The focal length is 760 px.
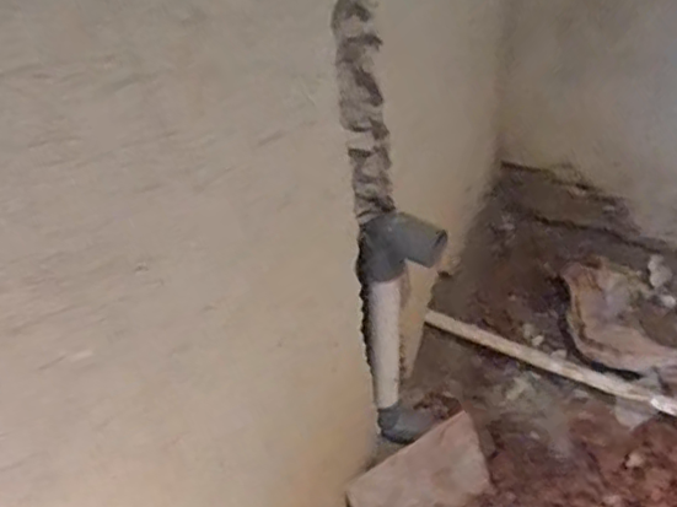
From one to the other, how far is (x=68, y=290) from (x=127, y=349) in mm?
91

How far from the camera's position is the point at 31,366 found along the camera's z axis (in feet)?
1.499

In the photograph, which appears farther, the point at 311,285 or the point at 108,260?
the point at 311,285

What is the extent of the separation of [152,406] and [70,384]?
117mm

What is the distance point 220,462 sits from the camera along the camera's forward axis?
0.749 m

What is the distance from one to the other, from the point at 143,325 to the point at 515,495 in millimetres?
973

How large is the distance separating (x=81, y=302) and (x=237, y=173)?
0.604 ft

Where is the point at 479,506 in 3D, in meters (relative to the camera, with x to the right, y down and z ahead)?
(0.249, 0.446, 1.322)

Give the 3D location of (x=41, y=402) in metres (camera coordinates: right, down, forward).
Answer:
(-0.181, 0.091, 0.473)

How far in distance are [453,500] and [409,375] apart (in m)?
0.235

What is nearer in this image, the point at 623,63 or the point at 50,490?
the point at 50,490

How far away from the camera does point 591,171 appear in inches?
58.40

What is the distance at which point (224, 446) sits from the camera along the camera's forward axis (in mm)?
748

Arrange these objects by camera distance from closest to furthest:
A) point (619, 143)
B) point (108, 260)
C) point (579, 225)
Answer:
point (108, 260) → point (619, 143) → point (579, 225)

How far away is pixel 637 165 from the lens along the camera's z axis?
4.656 feet

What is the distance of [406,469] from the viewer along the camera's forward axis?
1.281m

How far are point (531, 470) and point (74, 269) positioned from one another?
1.086 m

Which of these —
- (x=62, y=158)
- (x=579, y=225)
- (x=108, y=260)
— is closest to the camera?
(x=62, y=158)

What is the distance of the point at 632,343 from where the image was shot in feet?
4.644

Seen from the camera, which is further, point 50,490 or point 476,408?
point 476,408

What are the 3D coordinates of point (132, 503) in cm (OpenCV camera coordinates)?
(-16.5, 20.0, 61.3)

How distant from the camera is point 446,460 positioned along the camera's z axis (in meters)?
1.317

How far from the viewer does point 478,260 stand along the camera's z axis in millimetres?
1511
